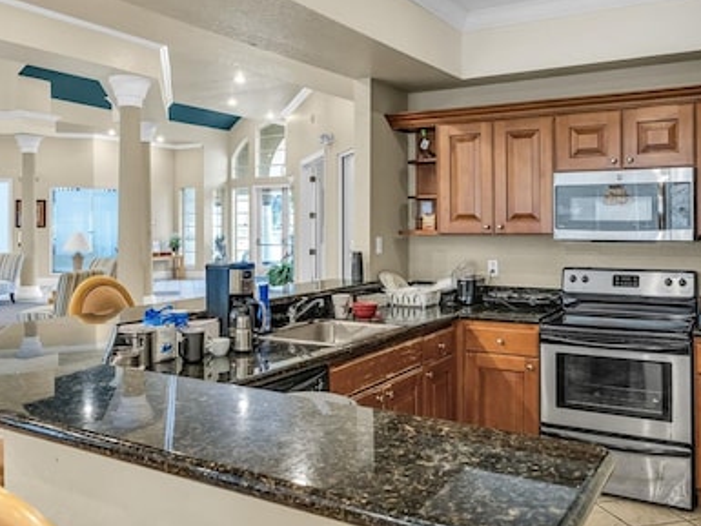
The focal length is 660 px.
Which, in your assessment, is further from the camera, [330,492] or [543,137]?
[543,137]

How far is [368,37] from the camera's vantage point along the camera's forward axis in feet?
10.7

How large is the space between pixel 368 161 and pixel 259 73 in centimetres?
317

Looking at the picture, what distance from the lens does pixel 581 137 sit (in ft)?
12.5

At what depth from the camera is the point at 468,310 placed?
4.00 metres

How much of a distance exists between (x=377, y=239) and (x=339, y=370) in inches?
67.6

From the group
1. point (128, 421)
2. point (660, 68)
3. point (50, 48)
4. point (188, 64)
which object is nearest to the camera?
point (128, 421)

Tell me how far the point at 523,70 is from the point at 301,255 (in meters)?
5.42

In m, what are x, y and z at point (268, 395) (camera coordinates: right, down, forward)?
(-0.16, 0.25, 1.29)

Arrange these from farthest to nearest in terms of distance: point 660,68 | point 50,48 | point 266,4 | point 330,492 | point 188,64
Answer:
point 188,64 → point 50,48 → point 660,68 → point 266,4 → point 330,492

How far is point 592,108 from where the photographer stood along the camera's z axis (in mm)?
3753

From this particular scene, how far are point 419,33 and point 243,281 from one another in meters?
1.81

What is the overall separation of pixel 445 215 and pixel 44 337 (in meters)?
2.60

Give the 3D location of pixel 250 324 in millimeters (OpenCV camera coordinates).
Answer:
(-408, 249, 2740)

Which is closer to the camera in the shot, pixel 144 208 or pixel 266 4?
pixel 266 4

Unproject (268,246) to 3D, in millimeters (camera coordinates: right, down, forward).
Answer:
(-1571, -330, 12800)

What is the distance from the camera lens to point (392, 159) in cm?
446

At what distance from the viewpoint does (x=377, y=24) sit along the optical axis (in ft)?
10.8

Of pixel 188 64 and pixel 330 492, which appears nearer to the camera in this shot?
pixel 330 492

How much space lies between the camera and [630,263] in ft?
13.0

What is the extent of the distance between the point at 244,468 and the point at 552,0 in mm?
3694

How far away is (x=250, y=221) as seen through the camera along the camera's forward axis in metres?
13.1

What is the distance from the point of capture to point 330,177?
756cm
